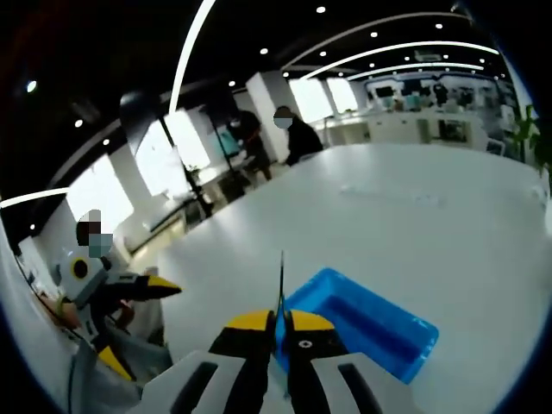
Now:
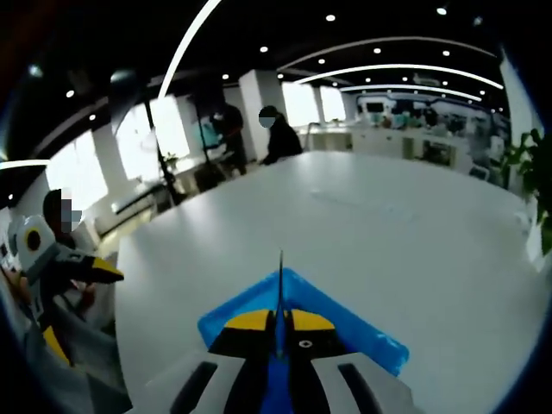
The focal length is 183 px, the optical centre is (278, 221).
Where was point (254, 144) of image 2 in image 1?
[273, 145]
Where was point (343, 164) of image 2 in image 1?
[365, 156]
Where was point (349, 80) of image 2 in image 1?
[354, 68]
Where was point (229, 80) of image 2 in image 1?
[237, 86]
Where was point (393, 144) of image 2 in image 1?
[409, 127]
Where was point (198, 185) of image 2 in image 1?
[224, 192]
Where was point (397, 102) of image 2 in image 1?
[404, 83]
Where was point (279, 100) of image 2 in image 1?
[290, 98]
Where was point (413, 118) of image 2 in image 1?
[423, 97]
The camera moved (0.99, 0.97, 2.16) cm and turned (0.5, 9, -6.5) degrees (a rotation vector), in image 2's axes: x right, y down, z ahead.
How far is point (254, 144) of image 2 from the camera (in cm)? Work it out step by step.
Match in image 1: (273, 145)
Lens distortion: too large to triangulate
Depth by eye ≈ 416.7 cm
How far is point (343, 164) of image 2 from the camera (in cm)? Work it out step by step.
Match in image 1: (365, 156)
Lens distortion: too large to triangulate
Depth by eye ≈ 75.5 cm
